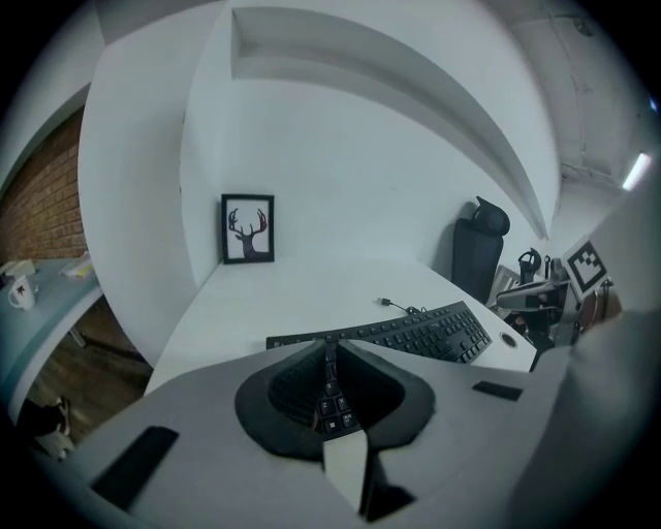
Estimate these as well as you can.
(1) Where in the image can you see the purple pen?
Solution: I can't see the purple pen here.
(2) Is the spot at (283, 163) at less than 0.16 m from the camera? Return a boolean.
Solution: False
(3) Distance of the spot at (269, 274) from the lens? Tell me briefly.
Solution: About 0.395 m from the camera.
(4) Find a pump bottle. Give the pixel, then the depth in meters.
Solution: There isn't a pump bottle in this view.
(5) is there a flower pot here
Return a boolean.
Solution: False
